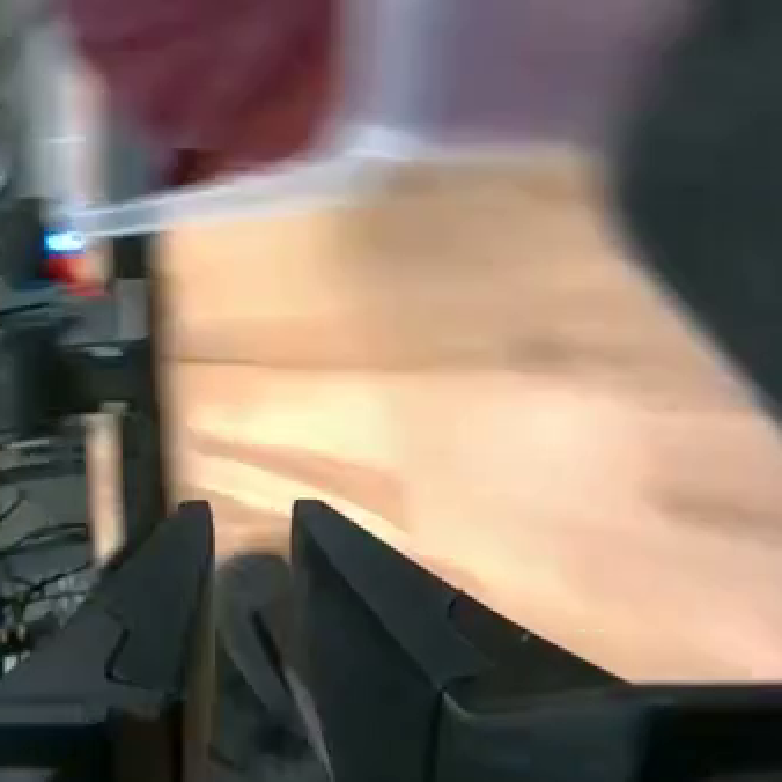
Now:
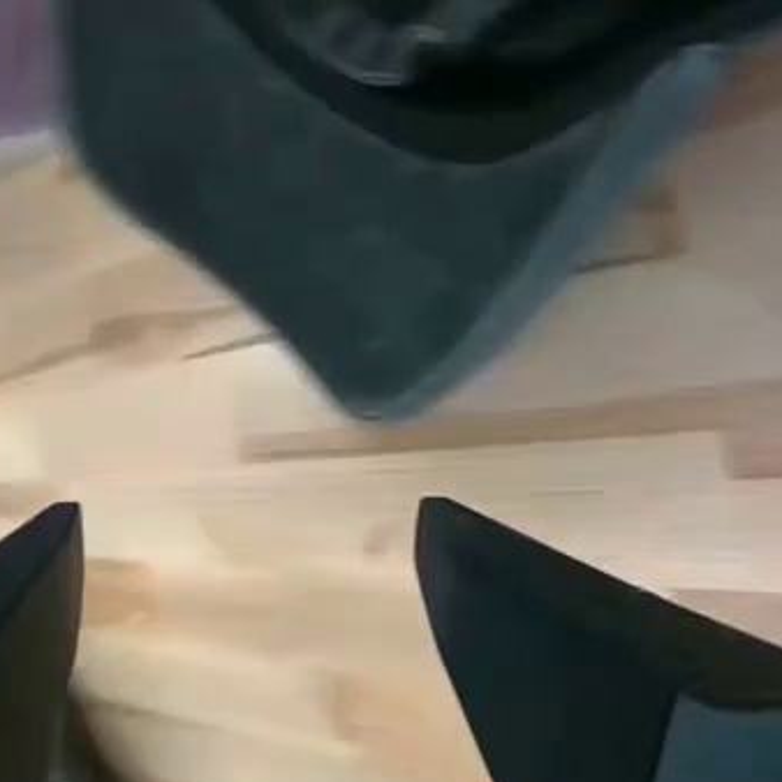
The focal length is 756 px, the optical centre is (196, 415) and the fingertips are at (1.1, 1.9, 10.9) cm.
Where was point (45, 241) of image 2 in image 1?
[485, 250]
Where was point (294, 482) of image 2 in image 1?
[709, 547]
